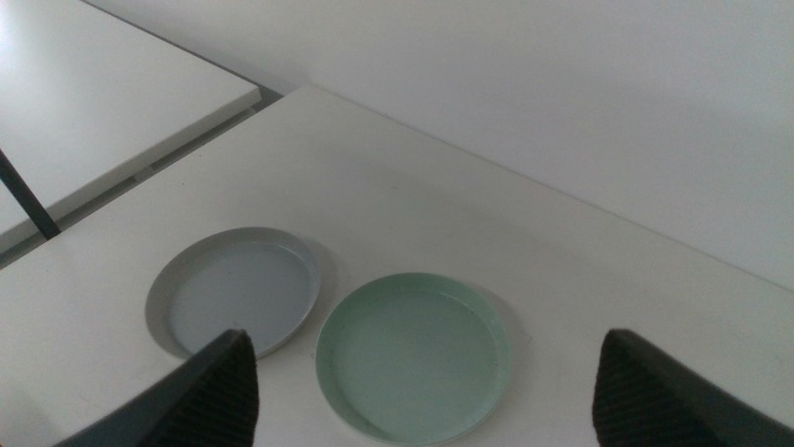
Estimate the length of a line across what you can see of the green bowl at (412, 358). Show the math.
True span ≈ 18.5 cm
Opposite edges: (315, 360), (511, 360)
Apparent span = 511 − 315 = 196 px
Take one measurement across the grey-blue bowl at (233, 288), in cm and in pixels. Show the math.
True span ≈ 18.4 cm
Opposite edges: (148, 293), (319, 293)
Apparent span = 319 − 148 = 171 px
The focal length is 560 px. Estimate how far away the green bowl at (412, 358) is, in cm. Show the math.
Distance = focal length × true span / apparent span = 560 × 18.5 / 196 = 52.9 cm
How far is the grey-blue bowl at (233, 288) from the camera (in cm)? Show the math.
Distance = focal length × true span / apparent span = 560 × 18.4 / 171 = 60.3 cm
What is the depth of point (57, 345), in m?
0.579
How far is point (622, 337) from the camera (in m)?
0.111
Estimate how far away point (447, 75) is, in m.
0.716
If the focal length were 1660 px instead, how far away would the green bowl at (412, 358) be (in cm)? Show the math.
Distance = focal length × true span / apparent span = 1660 × 18.5 / 196 = 156.7 cm
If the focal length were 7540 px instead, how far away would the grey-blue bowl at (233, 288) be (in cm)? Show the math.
Distance = focal length × true span / apparent span = 7540 × 18.4 / 171 = 811.3 cm
